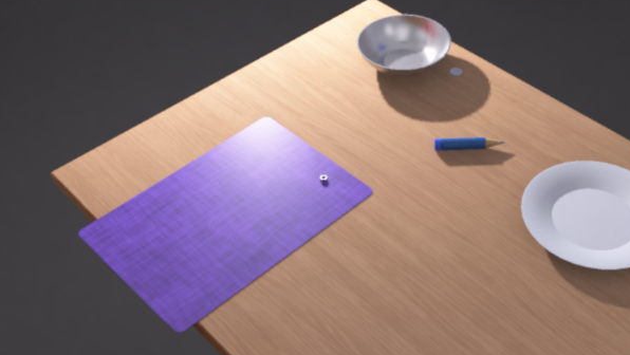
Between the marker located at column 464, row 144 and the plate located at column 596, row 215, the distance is 0.23 m.
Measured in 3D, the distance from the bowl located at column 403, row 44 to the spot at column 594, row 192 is 0.47 m.
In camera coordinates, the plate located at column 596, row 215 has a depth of 1.16 m.
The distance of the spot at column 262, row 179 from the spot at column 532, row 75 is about 1.77 m.
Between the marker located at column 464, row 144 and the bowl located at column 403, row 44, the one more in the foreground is the marker.
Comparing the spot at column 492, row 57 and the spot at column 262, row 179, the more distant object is the spot at column 492, row 57.
